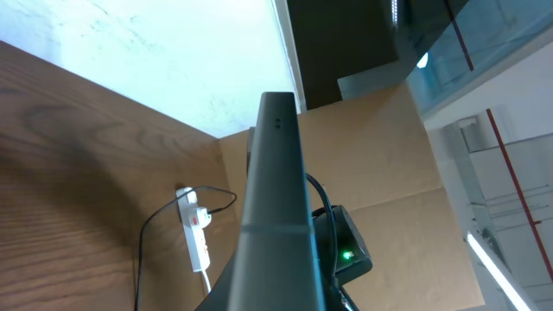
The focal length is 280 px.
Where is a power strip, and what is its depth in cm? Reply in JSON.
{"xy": [194, 216], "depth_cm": 67.1}
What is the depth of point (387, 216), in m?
1.013
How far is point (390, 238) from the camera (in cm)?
100.5
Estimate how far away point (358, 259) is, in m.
0.261
